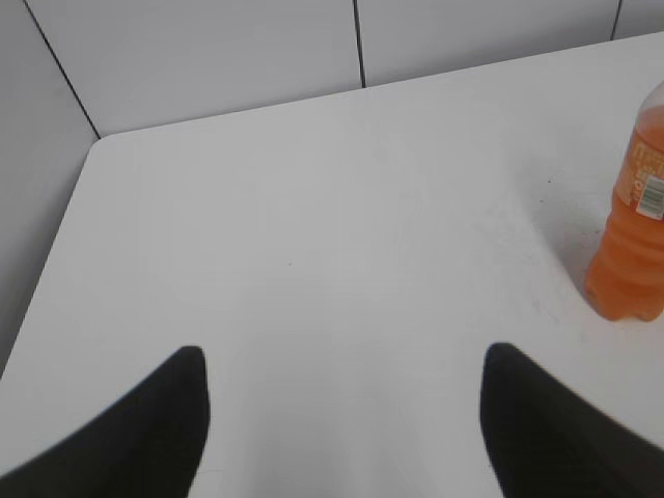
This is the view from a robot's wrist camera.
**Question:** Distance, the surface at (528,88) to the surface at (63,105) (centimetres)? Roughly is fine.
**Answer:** 62 centimetres.

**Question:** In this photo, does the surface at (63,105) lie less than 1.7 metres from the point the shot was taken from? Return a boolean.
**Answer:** True

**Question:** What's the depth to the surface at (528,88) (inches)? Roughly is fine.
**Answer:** 27 inches.

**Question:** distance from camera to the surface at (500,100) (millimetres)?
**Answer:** 670 millimetres.

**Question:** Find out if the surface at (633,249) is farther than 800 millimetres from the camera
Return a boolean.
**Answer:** False

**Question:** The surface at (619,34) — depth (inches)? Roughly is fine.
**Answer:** 30 inches.

